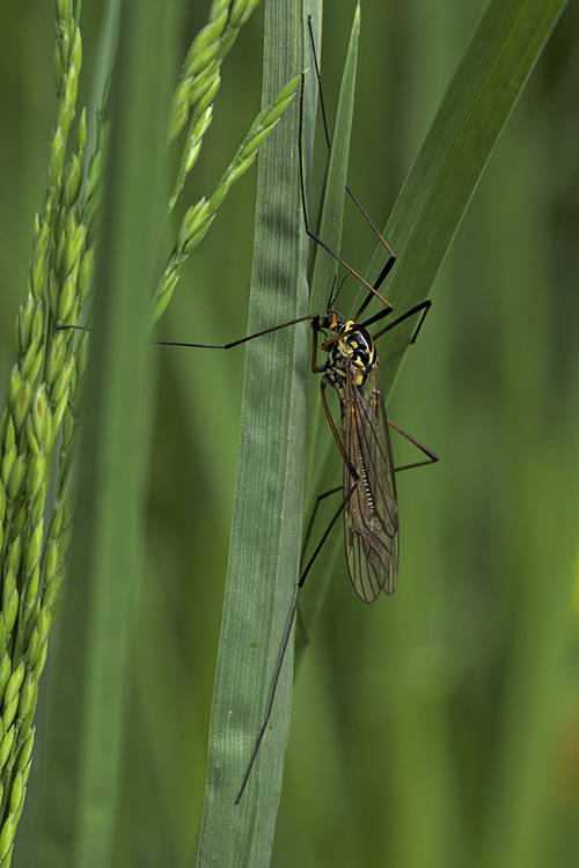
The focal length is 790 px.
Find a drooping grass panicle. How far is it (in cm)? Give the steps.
Location: (210, 207)
Edge pixels: (149, 321), (298, 75)
Size in the image = √((298 - 149)² + (321 - 75)²) = 288 px
Real size ≈ 1.9 cm
Depth = focal length × real size / size in the image = 790 × 1.9 / 288 = 5.2 cm
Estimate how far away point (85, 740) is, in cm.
4.2
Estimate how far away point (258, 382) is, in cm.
6.0
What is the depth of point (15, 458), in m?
0.047
